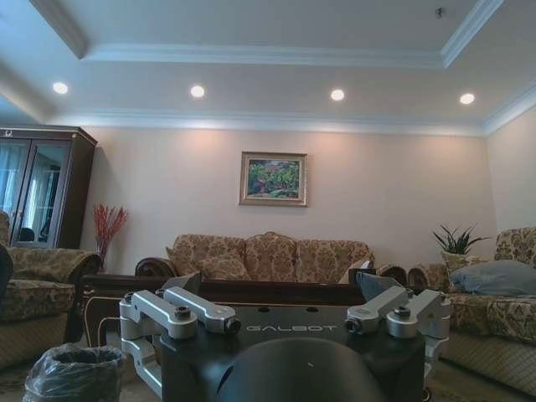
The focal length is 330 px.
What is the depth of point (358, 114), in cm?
396.5
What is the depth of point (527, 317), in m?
1.435
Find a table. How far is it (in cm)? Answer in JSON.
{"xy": [251, 291], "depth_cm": 155.7}
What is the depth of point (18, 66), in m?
3.269
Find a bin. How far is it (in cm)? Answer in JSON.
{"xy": [74, 373], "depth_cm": 91.7}
